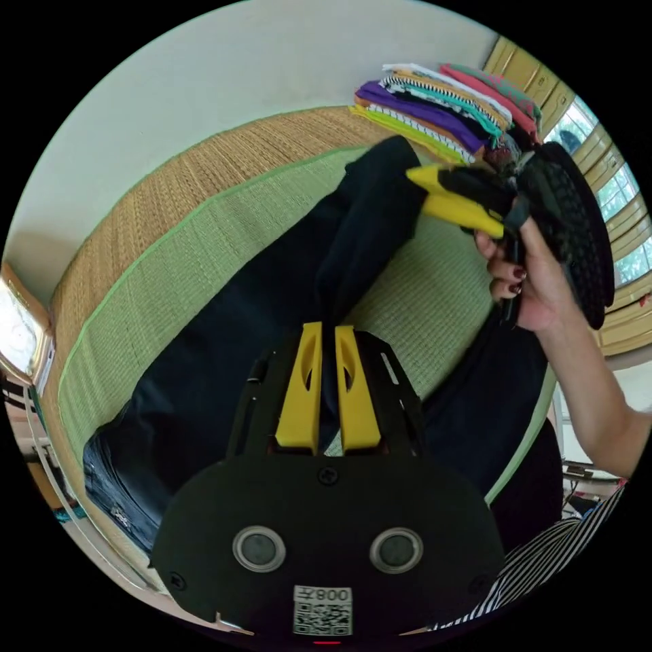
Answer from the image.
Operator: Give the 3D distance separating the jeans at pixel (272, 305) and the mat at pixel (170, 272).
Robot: around 14.7 centimetres
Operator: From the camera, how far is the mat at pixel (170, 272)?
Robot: around 17.5 centimetres
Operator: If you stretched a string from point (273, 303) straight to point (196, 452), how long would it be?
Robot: around 17.1 centimetres
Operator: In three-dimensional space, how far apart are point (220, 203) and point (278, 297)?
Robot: around 17.1 centimetres
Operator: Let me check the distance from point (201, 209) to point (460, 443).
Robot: around 43.6 centimetres
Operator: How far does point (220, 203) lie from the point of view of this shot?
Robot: around 19.6 centimetres
